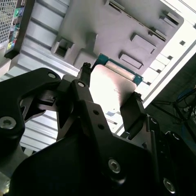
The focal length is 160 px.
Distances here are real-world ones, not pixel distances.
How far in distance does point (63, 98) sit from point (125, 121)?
2.44 inches

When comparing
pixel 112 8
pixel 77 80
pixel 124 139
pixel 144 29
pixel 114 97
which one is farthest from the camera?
pixel 144 29

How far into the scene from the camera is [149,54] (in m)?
0.367

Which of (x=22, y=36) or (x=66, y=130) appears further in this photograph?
(x=22, y=36)

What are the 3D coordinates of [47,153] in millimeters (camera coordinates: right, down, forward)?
(-20, 22, 63)

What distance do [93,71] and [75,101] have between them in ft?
0.159

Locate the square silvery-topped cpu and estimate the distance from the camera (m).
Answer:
(110, 87), 0.144 m

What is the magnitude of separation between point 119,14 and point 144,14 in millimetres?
50

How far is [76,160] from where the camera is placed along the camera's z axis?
0.217 feet

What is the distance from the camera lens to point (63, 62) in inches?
15.41

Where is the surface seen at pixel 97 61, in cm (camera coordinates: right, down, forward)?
(0.0, -3.0, 13.3)

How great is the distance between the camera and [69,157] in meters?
0.066

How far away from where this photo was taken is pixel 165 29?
337 millimetres

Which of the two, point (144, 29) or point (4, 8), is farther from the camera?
point (144, 29)

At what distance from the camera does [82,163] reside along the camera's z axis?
0.066m

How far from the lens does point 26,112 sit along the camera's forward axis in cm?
9.2

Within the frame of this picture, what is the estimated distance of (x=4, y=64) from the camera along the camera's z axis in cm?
31.3

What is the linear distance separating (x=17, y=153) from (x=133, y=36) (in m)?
0.340
